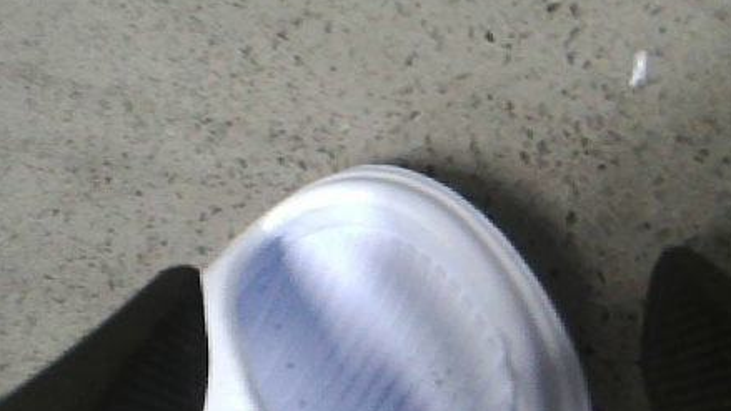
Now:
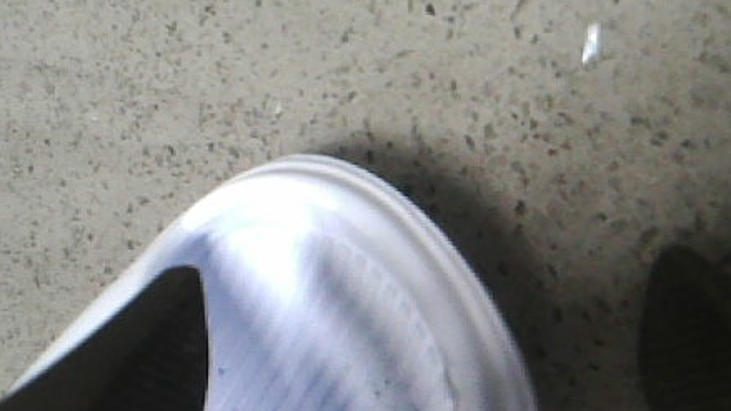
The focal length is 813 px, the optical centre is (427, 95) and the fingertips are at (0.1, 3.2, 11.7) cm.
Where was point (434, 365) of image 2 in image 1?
[494, 353]
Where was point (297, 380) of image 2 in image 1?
[362, 371]
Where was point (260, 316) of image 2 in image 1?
[329, 313]
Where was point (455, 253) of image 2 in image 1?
[515, 254]
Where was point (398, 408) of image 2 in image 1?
[458, 395]
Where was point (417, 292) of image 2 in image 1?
[478, 287]
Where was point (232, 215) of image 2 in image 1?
[302, 220]
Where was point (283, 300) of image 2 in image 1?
[351, 297]
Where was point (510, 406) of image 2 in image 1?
[563, 392]
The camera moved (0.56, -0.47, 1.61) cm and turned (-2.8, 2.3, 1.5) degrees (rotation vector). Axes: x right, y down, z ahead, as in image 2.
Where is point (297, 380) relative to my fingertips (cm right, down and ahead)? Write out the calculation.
Match in image 1: (362, 371)
Lens distortion: small
Without the rotation = (362, 371) rotated by (2.8, -2.3, -1.5) degrees = (337, 330)
Parallax in y = 330 - 380 = -50 px
Pixels from centre = 330 - 95 = 235 px
Depth = (focal length × move down - pixels from centre × move ahead) / parallax = (813 × (-0.47) - 235 × 1.61) / (-50) = (-382.11 - 378.35) / (-50) = -760.46 / (-50) = 15.2 cm
Right of the camera = (x - centre x) × depth / focal length = (297 - 427) × 15.2 / 813 = -2.4 cm
Down from the camera = (y - centre y) × depth / focal length = (380 - 95) × 15.2 / 813 = 5.3 cm
Offset = (right, down, depth) - fingertips = (-2.4, 5.3, 15.2) - (0.1, 3.2, 11.7) = (-2.5, 2.1, 3.5) cm
Between the fingers? no
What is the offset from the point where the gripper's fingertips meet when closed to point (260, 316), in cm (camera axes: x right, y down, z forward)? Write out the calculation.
Match in image 1: (329, 313)
Lens distortion: small
Without the rotation = (329, 313) rotated by (2.8, -2.3, -1.5) degrees = (302, 275)
Parallax in x = 302 - 260 = 42 px
Pixels from centre = 302 - 427 = -125 px
Depth = (focal length × move right - pixels from centre × move ahead) / parallax = (813 × 0.56 - (-125) × 1.61) / 42 = (455.28 - (-201.25)) / 42 = 656.53 / 42 = 15.6 cm
Right of the camera = (x - centre x) × depth / focal length = (260 - 427) × 15.6 / 813 = -3.2 cm
Down from the camera = (y - centre y) × depth / focal length = (316 - 95) × 15.6 / 813 = 4.2 cm
Offset = (right, down, depth) - fingertips = (-3.2, 4.2, 15.6) - (0.1, 3.2, 11.7) = (-3.3, 1.0, 3.9) cm
Between the fingers? no
